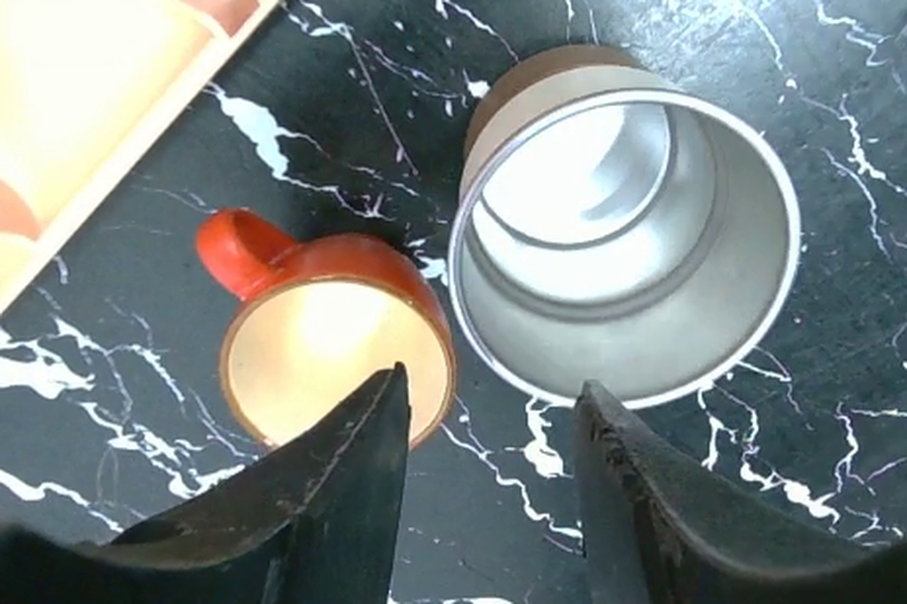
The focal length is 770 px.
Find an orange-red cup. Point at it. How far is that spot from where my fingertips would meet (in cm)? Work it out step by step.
Where the fingertips would meet: at (486, 388), depth ≈ 14.9 cm
Orange-red cup: at (339, 309), depth ≈ 20.6 cm
Forward = object depth - fingertip depth = 20.6 - 14.9 = 5.7 cm
Right of the fingertips ≈ -4.0 cm
Down from the fingertips ≈ -1.4 cm
Straight-line distance = sqrt(forward^2 + right^2 + down^2) = sqrt(5.7^2 + (-4.0)^2 + (-1.4)^2) = 7.1 cm
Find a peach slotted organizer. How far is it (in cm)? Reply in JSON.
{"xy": [55, 26], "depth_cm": 19.0}
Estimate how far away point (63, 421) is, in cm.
27.9
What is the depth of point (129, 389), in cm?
27.4
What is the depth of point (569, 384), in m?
0.19
